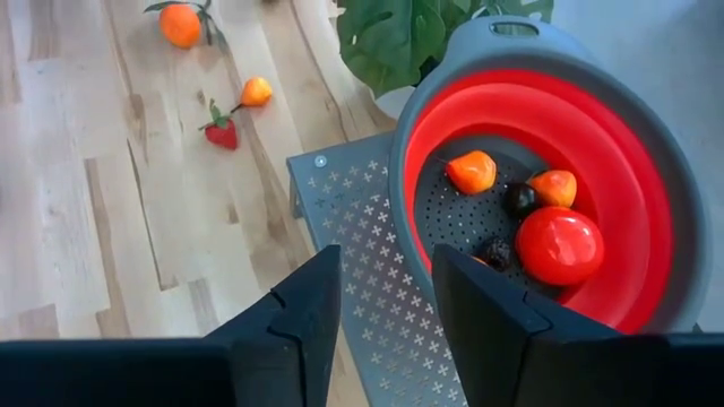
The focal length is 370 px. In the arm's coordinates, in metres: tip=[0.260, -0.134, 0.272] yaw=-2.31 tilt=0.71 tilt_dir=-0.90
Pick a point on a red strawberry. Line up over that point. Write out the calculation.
Red strawberry: pixel (220, 130)
Spot straight below the gripper: (332, 313)
Gap right in the image ≈ -0.126 m
Gap up in the image ≈ 0.179 m
Image right, in the arm's axes = (cos(yaw), sin(yaw)) = (cos(-2.31), sin(-2.31)) = (-0.674, -0.739)
Image up, in the arm's axes = (-sin(yaw), cos(yaw)) = (0.739, -0.674)
Move = gap right × image right + gap up × image up = -0.126 × (-0.674, -0.739) + 0.179 × (0.739, -0.674) = (0.217, -0.028) m
Target = tip + move = (0.260, -0.134) + (0.217, -0.028) = (0.477, -0.162) m
Length of the move = √(0.217² + (-0.028)²) = 0.219 m
Already lined up (within 0.02 m)? 0.219 ≥ 0.02, so no
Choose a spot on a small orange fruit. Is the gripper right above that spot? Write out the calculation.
Small orange fruit: pixel (179, 23)
Spot straight below the gripper: (332, 313)
Gap right in the image ≈ -0.183 m
Gap up in the image ≈ 0.302 m
Image right, in the arm's axes = (cos(yaw), sin(yaw)) = (cos(-2.31), sin(-2.31)) = (-0.674, -0.739)
Image up, in the arm's axes = (-sin(yaw), cos(yaw)) = (0.739, -0.674)
Move = gap right × image right + gap up × image up = -0.183 × (-0.674, -0.739) + 0.302 × (0.739, -0.674) = (0.347, -0.068) m
Target = tip + move = (0.260, -0.134) + (0.347, -0.068) = (0.607, -0.202) m
Length of the move = √(0.347² + (-0.068)²) = 0.354 m
Lined up (within 0.02 m)? 0.354 ≥ 0.02, so no
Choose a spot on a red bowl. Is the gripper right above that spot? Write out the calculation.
Red bowl: pixel (522, 105)
Spot straight below the gripper: (332, 313)
Gap right in the image ≈ 0.119 m
Gap up in the image ≈ 0.135 m
Image right, in the arm's axes = (cos(yaw), sin(yaw)) = (cos(-2.31), sin(-2.31)) = (-0.674, -0.739)
Image up, in the arm's axes = (-sin(yaw), cos(yaw)) = (0.739, -0.674)
Move = gap right × image right + gap up × image up = 0.119 × (-0.674, -0.739) + 0.135 × (0.739, -0.674) = (0.020, -0.179) m
Target = tip + move = (0.260, -0.134) + (0.020, -0.179) = (0.280, -0.313) m
Length of the move = √(0.020² + (-0.179)²) = 0.180 m
Lined up (within 0.02 m)? 0.180 ≥ 0.02, so no
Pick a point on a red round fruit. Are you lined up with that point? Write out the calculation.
Red round fruit: pixel (559, 239)
Spot straight below the gripper: (332, 313)
Gap right in the image ≈ 0.135 m
Gap up in the image ≈ 0.039 m
Image right, in the arm's axes = (cos(yaw), sin(yaw)) = (cos(-2.31), sin(-2.31)) = (-0.674, -0.739)
Image up, in the arm's axes = (-sin(yaw), cos(yaw)) = (0.739, -0.674)
Move = gap right × image right + gap up × image up = 0.135 × (-0.674, -0.739) + 0.039 × (0.739, -0.674) = (-0.062, -0.126) m
Target = tip + move = (0.260, -0.134) + (-0.062, -0.126) = (0.198, -0.260) m
Length of the move = √((-0.062)² + (-0.126)²) = 0.140 m
Lined up (within 0.02 m)? 0.140 ≥ 0.02, so no
